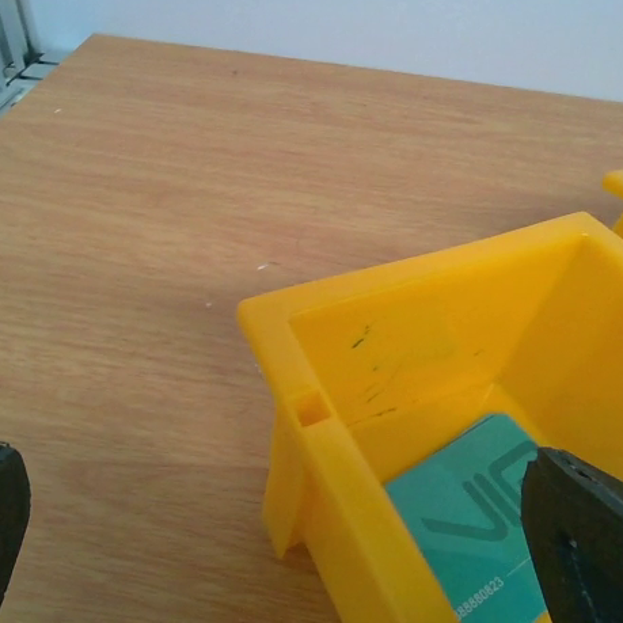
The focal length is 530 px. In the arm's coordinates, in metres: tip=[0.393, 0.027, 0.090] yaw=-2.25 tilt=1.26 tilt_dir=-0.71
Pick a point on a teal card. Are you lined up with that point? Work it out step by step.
Teal card: pixel (456, 500)
Going straight down, the gripper lands at: (254, 614)
Error right in the picture ≈ 0.065 m
Error up in the picture ≈ 0.034 m
Picture right, in the arm's axes = (cos(yaw), sin(yaw)) = (cos(-2.25), sin(-2.25)) = (-0.628, -0.778)
Picture up, in the arm's axes = (-sin(yaw), cos(yaw)) = (0.778, -0.628)
Move = error right · picture right + error up · picture up = 0.065 · (-0.628, -0.778) + 0.034 · (0.778, -0.628) = (-0.014, -0.072) m
New position = tip + move = (0.393, 0.027) + (-0.014, -0.072) = (0.379, -0.045) m
Distance to move = √((-0.014)² + (-0.072)²) = 0.073 m
Lined up (within 0.02 m)? 0.073 ≥ 0.02, so no
